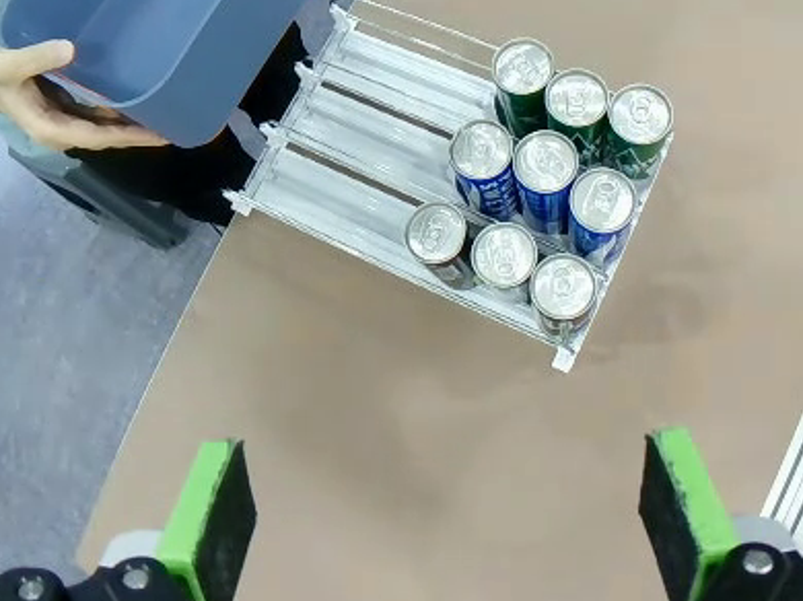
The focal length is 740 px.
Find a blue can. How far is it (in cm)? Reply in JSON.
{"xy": [482, 145], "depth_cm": 58.6}
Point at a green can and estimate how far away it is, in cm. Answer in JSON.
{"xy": [639, 138], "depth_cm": 56.7}
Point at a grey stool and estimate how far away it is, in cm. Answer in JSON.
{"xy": [167, 233], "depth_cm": 167.3}
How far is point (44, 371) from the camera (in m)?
1.685
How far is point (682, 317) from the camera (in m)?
0.662
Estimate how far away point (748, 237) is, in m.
0.672
